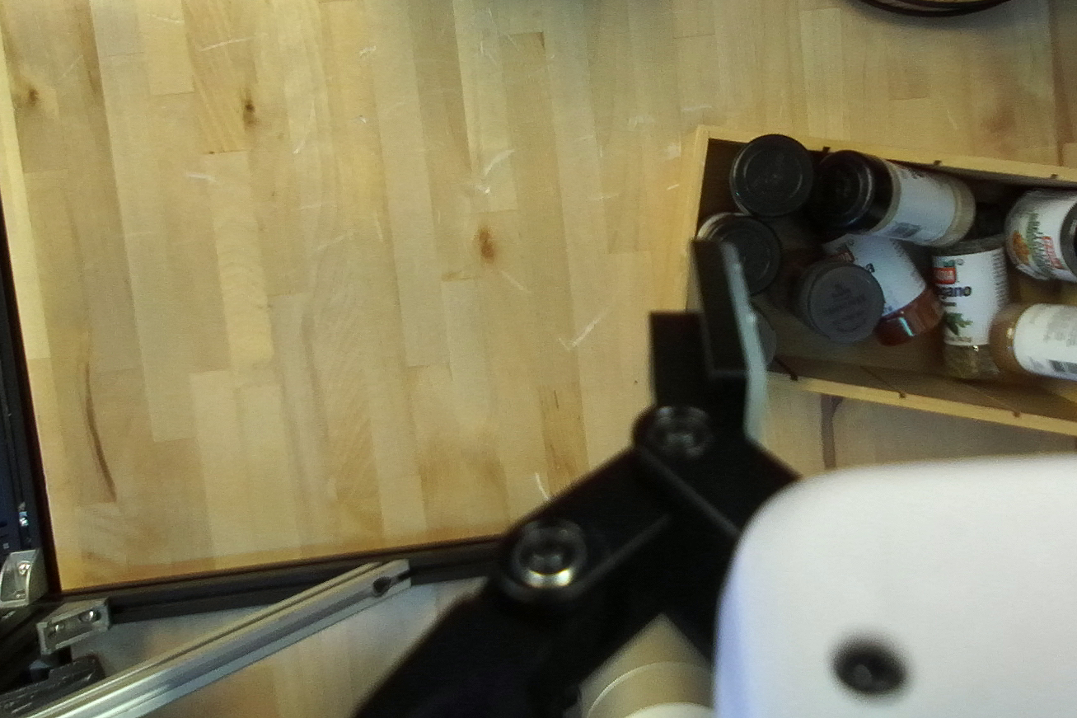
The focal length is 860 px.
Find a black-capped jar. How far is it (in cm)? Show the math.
Pixel: (887, 199)
Edges: (885, 236), (902, 164)
Size in pixels = sqrt((902 - 885)**2 + (236 - 164)**2) = 74 px
Actual size ~ 4.1 cm
Distance = focal length * actual size / size in pixels = 860 * 4.1 / 74 = 47.6 cm
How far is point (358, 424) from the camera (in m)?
0.578
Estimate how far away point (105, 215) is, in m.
0.559
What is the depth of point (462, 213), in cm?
57.1
